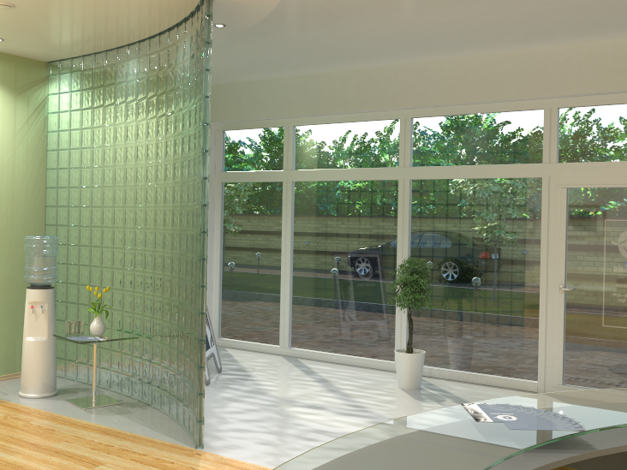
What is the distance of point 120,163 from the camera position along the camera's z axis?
7.29 meters

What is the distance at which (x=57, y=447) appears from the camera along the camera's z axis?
556cm

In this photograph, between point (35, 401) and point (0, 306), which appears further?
point (0, 306)

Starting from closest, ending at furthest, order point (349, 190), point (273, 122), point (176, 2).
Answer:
point (176, 2) → point (349, 190) → point (273, 122)

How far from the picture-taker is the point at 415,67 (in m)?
8.46

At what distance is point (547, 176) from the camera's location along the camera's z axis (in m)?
7.76

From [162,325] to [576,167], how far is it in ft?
14.1

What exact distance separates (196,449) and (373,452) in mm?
4025

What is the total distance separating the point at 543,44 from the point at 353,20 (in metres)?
2.09

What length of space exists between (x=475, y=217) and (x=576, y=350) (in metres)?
1.70

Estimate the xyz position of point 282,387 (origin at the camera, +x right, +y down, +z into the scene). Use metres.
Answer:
(-0.32, 1.55, 7.77)

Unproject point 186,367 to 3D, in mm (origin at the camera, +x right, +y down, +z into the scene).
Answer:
(-1022, 1065, 6094)

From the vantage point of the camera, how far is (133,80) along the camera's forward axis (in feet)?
23.4

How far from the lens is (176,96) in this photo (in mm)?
6440

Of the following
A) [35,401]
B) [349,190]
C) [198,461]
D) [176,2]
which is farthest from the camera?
[349,190]

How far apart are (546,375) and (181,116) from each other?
448 centimetres

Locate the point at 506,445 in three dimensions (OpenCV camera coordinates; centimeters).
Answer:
(49, 53, 195)

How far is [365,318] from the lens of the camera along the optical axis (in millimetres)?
8980

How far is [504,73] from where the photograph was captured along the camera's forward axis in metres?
7.90

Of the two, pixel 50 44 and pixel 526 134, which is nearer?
pixel 50 44

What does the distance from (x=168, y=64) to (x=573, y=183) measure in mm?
4114

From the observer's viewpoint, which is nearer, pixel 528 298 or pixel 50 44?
pixel 50 44

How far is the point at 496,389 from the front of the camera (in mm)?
7942
